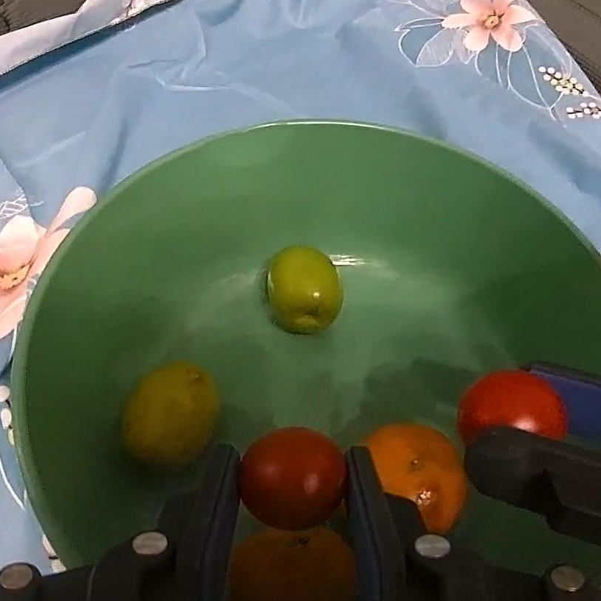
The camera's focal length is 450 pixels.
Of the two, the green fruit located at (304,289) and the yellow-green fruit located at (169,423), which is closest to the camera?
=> The yellow-green fruit
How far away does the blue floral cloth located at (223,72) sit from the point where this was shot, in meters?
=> 0.351 m
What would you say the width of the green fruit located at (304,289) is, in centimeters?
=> 3.4 cm
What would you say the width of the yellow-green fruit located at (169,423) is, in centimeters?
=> 3.4 cm
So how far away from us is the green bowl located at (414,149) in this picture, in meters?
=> 0.177 m
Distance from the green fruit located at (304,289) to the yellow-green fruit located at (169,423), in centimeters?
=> 7.9 cm
